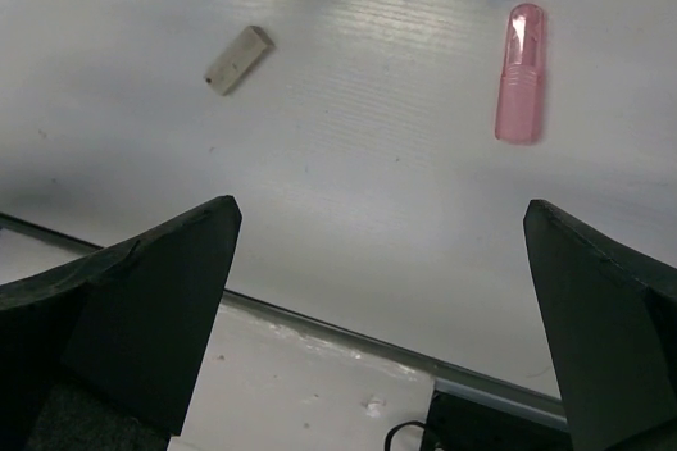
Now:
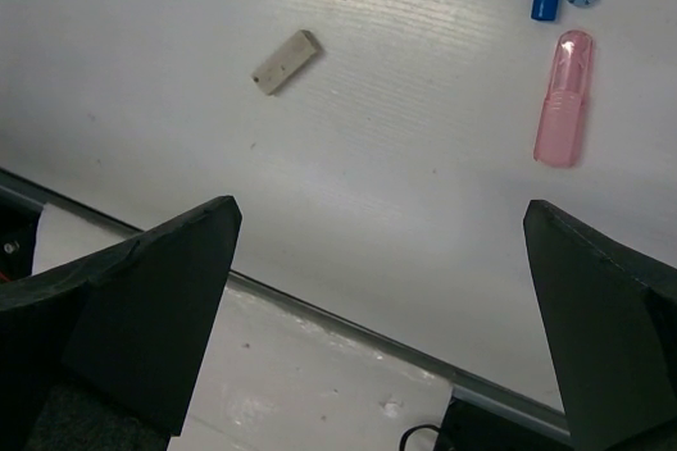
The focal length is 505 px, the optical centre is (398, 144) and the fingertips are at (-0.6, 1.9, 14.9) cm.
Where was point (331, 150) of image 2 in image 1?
[291, 147]
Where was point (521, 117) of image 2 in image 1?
[479, 96]
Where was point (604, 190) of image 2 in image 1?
[569, 165]
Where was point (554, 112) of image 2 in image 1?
[512, 87]
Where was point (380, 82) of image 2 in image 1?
[335, 73]
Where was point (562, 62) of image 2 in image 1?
[515, 36]
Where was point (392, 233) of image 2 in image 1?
[362, 228]
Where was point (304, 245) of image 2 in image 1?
[272, 247]
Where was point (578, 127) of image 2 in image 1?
[537, 102]
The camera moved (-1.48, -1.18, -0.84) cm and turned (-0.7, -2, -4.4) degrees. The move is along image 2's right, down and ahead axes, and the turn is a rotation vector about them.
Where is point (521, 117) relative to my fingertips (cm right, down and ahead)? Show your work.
Same point in image 1: (479, 96)
Lens distortion: small
Corrected for the turn = (479, 96) rotated by (0.7, 2, 4.4) degrees = (501, 97)
Shift in x = 501 - 521 = -20 px
Pixels from centre = 501 - 398 = 103 px
Depth = (focal length × move right - pixels from centre × move ahead) / shift = (505 × (-1.48) - 103 × (-0.84)) / (-20) = (-747.4 - (-86.52)) / (-20) = -660.88 / (-20) = 33.0 cm
Right of the camera = (x - centre x) × depth / focal length = (521 - 398) × 33.0 / 505 = 8.0 cm
Down from the camera = (y - centre y) × depth / focal length = (117 - 144) × 33.0 / 505 = -1.8 cm
From the fingertips = (right, down, depth) - fingertips = (8.0, -1.8, 33.0) - (-0.6, 1.9, 14.9) = (8.6, -3.7, 18.1) cm
Would closing now pinch that exact spot? no
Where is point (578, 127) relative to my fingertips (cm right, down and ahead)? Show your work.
Same point in image 1: (537, 102)
Lens distortion: small
Corrected for the turn = (537, 102) rotated by (0.7, 2, 4.4) degrees = (559, 107)
Shift in y = 107 - 127 = -20 px
Pixels from centre = 107 - 144 = -37 px
Depth = (focal length × move down - pixels from centre × move ahead) / shift = (505 × (-1.18) - (-37) × (-0.84)) / (-20) = (-595.9 - 31.08) / (-20) = -626.98 / (-20) = 31.3 cm
Right of the camera = (x - centre x) × depth / focal length = (578 - 398) × 31.3 / 505 = 11.2 cm
Down from the camera = (y - centre y) × depth / focal length = (127 - 144) × 31.3 / 505 = -1.1 cm
From the fingertips = (right, down, depth) - fingertips = (11.2, -1.1, 31.3) - (-0.6, 1.9, 14.9) = (11.8, -3.0, 16.4) cm
Would closing now pinch that exact spot? no
